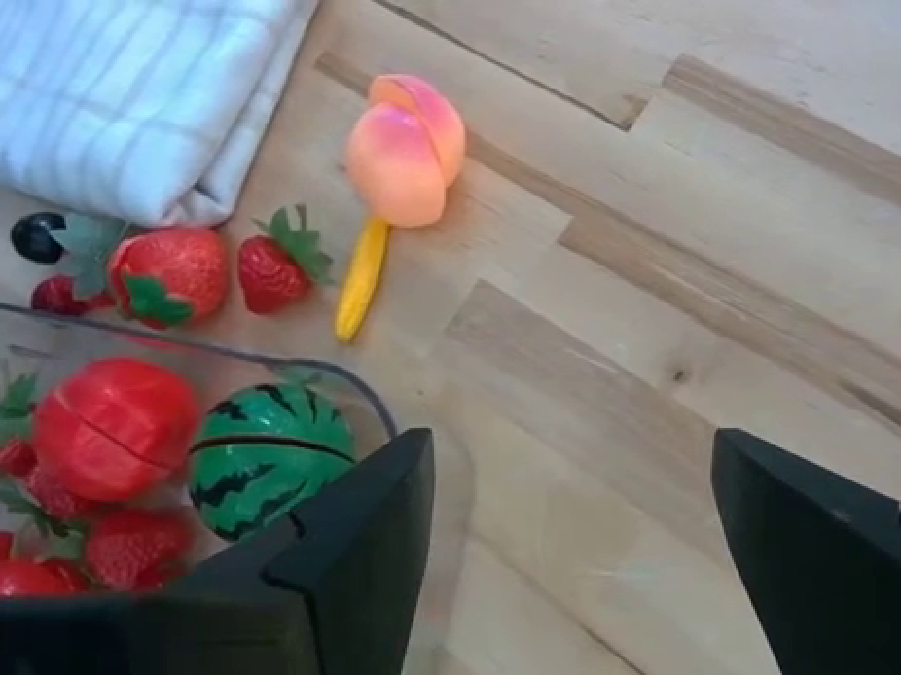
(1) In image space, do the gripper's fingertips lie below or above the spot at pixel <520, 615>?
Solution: above
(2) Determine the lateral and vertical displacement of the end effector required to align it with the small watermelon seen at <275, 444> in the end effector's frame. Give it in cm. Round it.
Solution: left 10 cm, then down 5 cm
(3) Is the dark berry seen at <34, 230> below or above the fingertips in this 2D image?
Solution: above
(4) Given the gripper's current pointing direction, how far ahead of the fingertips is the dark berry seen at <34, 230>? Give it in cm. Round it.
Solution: around 21 cm
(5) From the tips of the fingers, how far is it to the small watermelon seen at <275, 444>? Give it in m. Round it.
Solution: around 0.15 m
